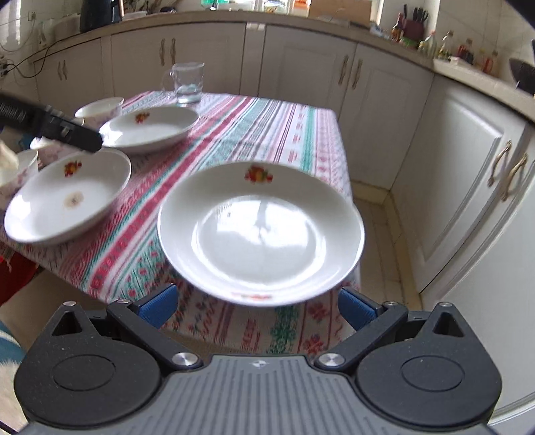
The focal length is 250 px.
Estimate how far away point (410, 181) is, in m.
0.967
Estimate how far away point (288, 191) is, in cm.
27.6
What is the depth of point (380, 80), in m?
0.839
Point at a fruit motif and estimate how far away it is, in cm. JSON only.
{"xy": [259, 174], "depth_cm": 28.2}
